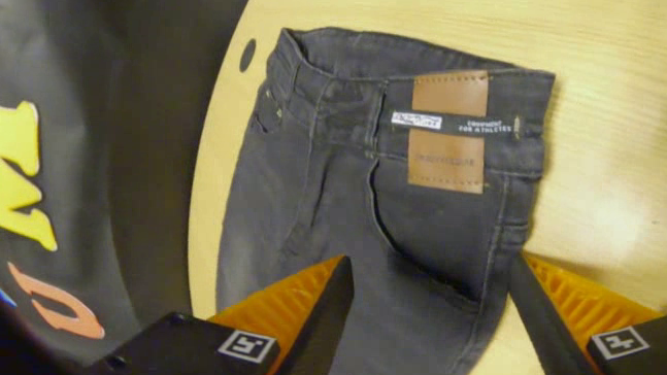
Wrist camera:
### Tell me how far into the scene the spot at (431, 6) sits, measured from the camera. Use a full sentence.
The camera is separated from the spot at (431, 6) by 19.2 cm.

### The spot at (149, 168) or the spot at (522, 126), which one's closer? Use a full sentence.
Comparing the spot at (522, 126) with the spot at (149, 168), the nearer to the camera is the spot at (522, 126).

### Check: the spot at (236, 90) nearer than 30 cm to camera?
No

### How far is the spot at (236, 90) away from the spot at (452, 235)? Use a full sentence.
The real-world distance between the spot at (236, 90) and the spot at (452, 235) is approximately 41.9 cm.

### Which is nearer in depth, the spot at (452, 235) or the spot at (194, 83)? Use a full sentence.
Depth-wise, of the spot at (452, 235) and the spot at (194, 83), the nearer is the spot at (452, 235).

### how far the spot at (473, 164) from the spot at (431, 6)
Use a full sentence.
The estimated distance from the spot at (431, 6) to the spot at (473, 164) is 13.5 cm.

### How far back from the lens is the spot at (473, 164)? Use a full sentence.
In this image, the depth of the spot at (473, 164) is roughly 16.1 cm.

### Next, the distance between the spot at (522, 126) and the spot at (194, 83). Use a full sentence.
The spot at (522, 126) and the spot at (194, 83) sit about 58.3 cm from each other.

